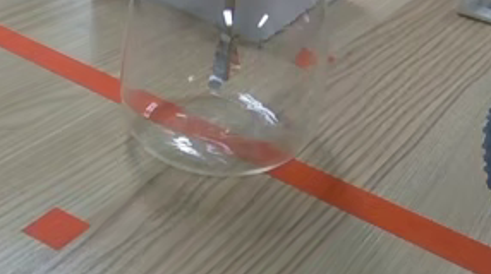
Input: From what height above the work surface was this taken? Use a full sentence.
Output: The lens's height over the work surface is 18.6 cm.
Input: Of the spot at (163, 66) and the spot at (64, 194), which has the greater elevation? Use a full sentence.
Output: Of the spot at (163, 66) and the spot at (64, 194), the spot at (163, 66) is higher.
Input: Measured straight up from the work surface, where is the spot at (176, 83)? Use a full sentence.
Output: Measured up from the work surface, the spot at (176, 83) is at 5.6 cm.
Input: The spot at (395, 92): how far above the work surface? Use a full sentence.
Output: The spot at (395, 92) is 0.0 cm above the work surface.
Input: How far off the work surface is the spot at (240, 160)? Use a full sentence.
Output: Relative to the work surface, the height of the spot at (240, 160) is 2.5 cm.
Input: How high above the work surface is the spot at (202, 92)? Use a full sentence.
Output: Measured up from the work surface, the spot at (202, 92) is at 5.4 cm.
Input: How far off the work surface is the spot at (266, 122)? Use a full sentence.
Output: The spot at (266, 122) is 4.5 cm above the work surface.
